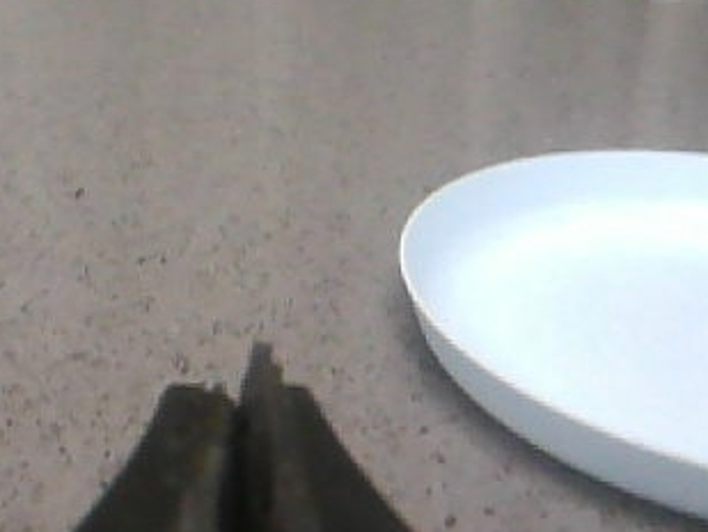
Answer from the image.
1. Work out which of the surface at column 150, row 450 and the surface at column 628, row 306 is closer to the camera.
surface at column 150, row 450
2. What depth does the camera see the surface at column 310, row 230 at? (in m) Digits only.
0.375
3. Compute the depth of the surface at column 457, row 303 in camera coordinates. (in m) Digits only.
0.328
